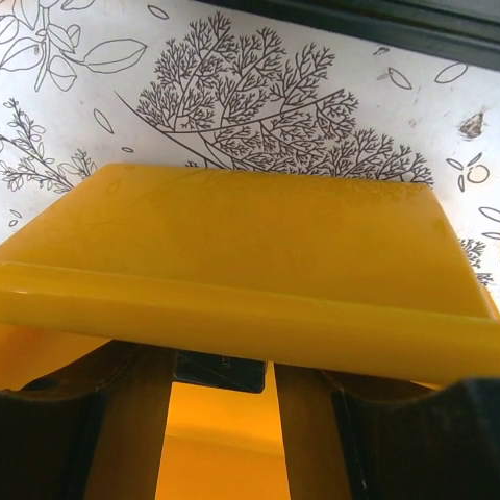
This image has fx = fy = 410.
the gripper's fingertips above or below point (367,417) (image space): above
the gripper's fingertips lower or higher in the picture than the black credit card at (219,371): higher
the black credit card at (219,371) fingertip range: 2.7 cm
